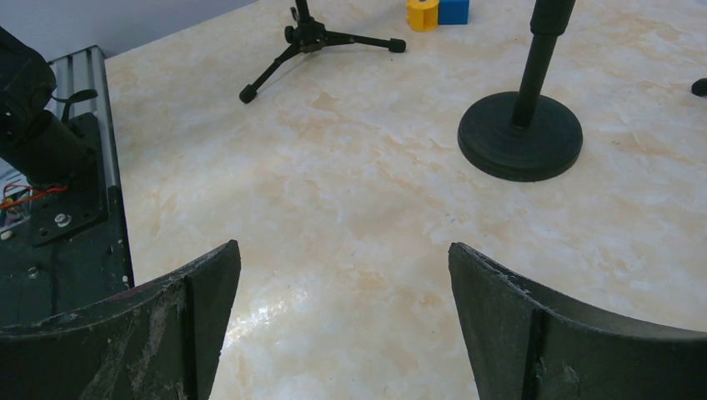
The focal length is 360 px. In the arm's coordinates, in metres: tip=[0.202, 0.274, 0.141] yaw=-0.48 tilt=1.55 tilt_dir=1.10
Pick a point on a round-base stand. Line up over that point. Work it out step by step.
Round-base stand: pixel (521, 154)
Going straight down, the gripper lands at: (370, 350)
Offset right in the picture ≈ 0.139 m
Offset up in the picture ≈ 0.153 m
Picture right, in the arm's axes = (cos(yaw), sin(yaw)) = (cos(-0.48), sin(-0.48)) = (0.887, -0.462)
Picture up, in the arm's axes = (-sin(yaw), cos(yaw)) = (0.462, 0.887)
Move = offset right × picture right + offset up × picture up = 0.139 × (0.887, -0.462) + 0.153 × (0.462, 0.887) = (0.194, 0.071) m
Target = tip + move = (0.202, 0.274) + (0.194, 0.071) = (0.396, 0.345) m
Length of the move = √(0.194² + 0.071²) = 0.207 m
Lined up to begin with (within 0.02 m)? 0.207 ≥ 0.02, so no
